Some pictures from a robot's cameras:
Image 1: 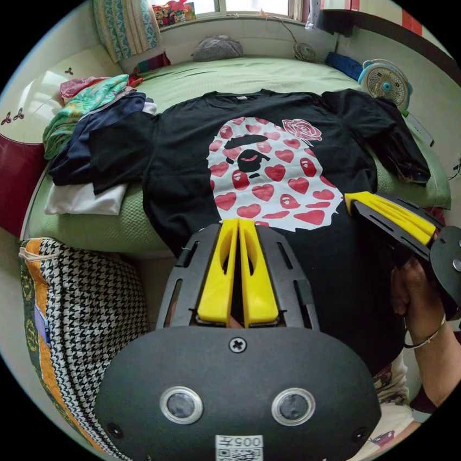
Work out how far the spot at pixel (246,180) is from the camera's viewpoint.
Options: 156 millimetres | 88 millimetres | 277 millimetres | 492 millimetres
277 millimetres
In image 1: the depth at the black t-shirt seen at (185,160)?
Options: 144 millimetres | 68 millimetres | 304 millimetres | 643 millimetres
304 millimetres
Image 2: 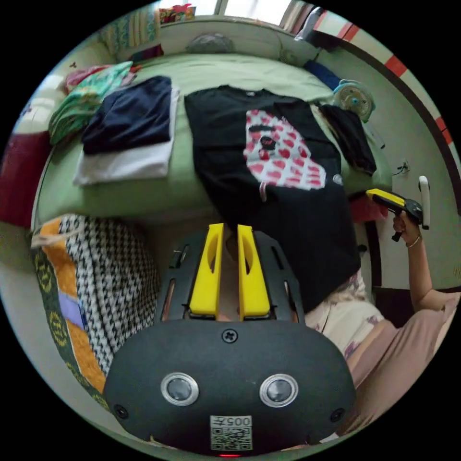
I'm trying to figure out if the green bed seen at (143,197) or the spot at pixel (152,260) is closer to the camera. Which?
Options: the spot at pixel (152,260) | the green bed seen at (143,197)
the green bed seen at (143,197)
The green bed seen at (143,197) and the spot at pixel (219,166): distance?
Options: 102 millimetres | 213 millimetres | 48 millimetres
213 millimetres
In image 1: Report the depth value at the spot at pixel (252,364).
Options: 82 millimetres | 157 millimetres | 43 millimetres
43 millimetres
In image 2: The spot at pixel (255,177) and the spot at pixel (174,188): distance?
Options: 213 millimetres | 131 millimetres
213 millimetres
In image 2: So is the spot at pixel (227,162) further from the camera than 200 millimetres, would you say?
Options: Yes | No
Yes
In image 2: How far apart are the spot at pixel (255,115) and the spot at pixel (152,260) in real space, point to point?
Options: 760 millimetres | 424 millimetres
760 millimetres
